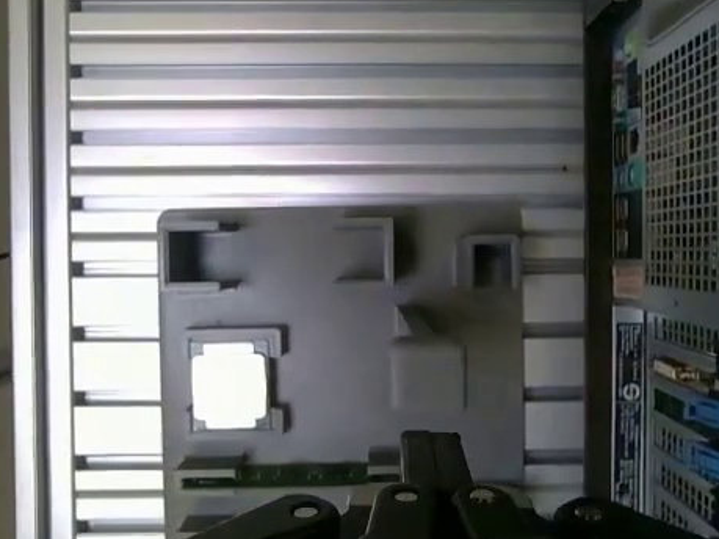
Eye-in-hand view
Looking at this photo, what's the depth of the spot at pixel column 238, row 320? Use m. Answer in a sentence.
I'd say 0.373 metres.
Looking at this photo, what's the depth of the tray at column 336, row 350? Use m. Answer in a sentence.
I'd say 0.373 metres.
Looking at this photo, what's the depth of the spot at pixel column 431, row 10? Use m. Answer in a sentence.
I'd say 0.372 metres.
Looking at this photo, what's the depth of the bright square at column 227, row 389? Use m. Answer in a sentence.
I'd say 0.360 metres.
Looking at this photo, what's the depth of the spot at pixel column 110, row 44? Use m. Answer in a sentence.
I'd say 0.378 metres.
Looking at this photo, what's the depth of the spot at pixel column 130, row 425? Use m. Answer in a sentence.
I'd say 0.384 metres.
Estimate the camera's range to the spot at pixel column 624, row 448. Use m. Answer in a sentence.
Its depth is about 0.357 metres.
